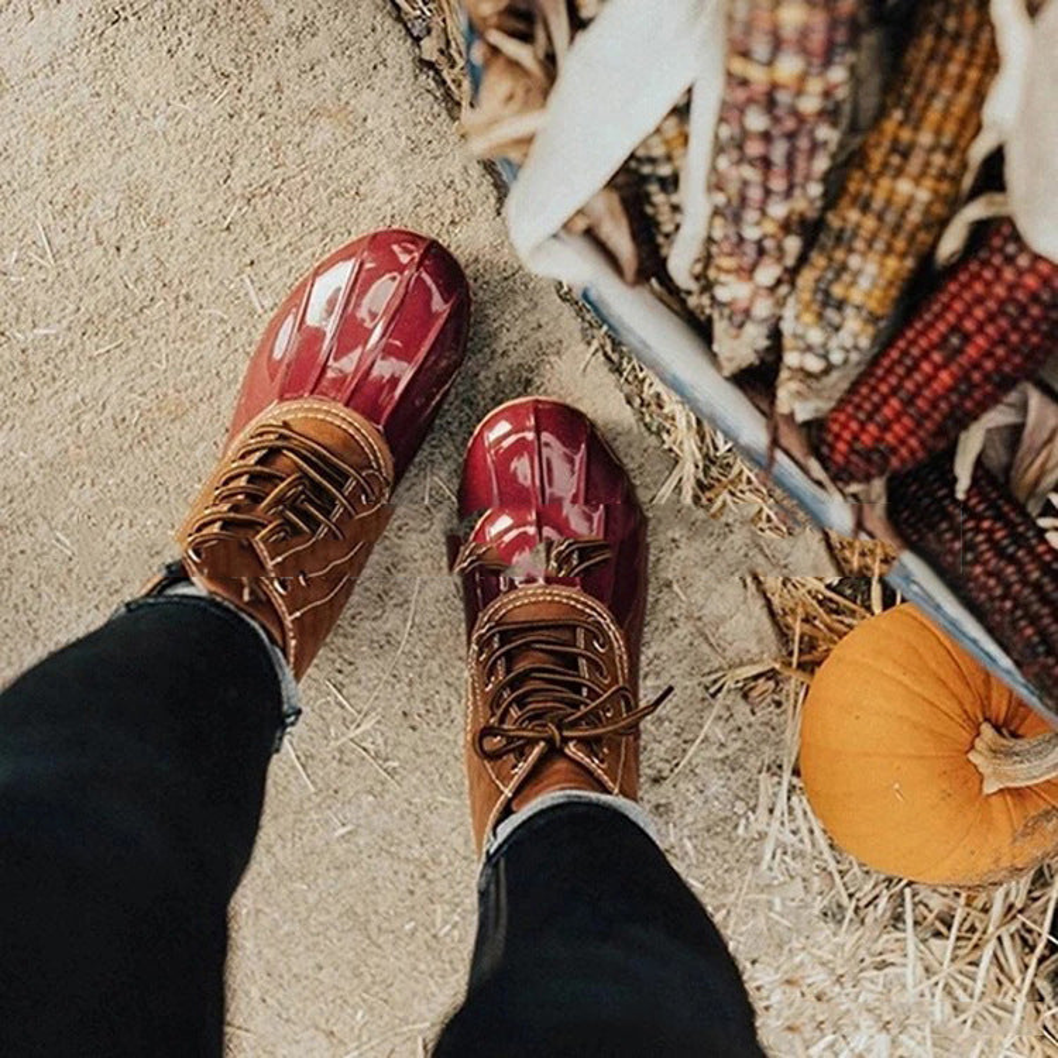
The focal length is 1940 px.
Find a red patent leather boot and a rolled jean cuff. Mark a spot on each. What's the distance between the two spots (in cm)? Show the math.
Red patent leather boot: at (550, 610), depth ≈ 116.7 cm
Rolled jean cuff: at (270, 645), depth ≈ 109.4 cm
Gap in the image plane ≈ 16.0 cm
Depth gap = 116.7 - 109.4 = 7.3 cm
Total distance = √(gap in the image plane² + depth gap²) = √(16.0² + 7.3²) = 17.6 cm
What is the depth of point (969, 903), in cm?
115.6
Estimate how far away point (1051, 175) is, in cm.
76.1
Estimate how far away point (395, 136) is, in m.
1.19
